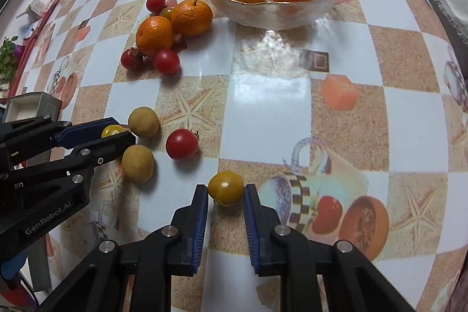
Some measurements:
Compute the depth of the red cherry tomato at column 181, row 144 in camera coordinates. -> approx. 136 millimetres
Compute the depth of the yellow fruit at column 144, row 122 in camera coordinates. -> approx. 146 millimetres
Before the grasp: does the red cherry tomato at column 181, row 144 fit within a 60 millimetres grip aperture? True or false? -> true
